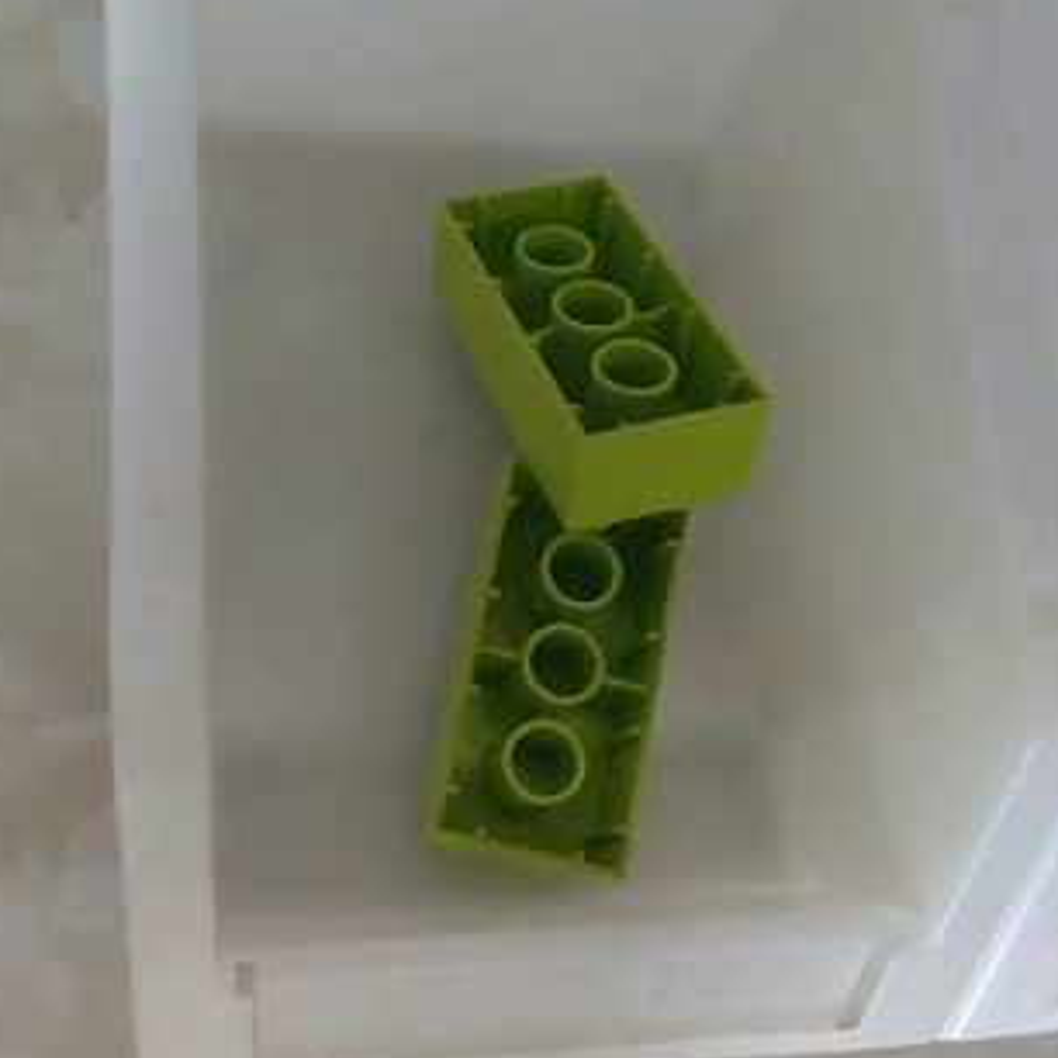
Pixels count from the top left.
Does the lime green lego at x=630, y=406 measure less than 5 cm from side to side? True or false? true
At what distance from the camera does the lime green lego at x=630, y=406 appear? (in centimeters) 20.8
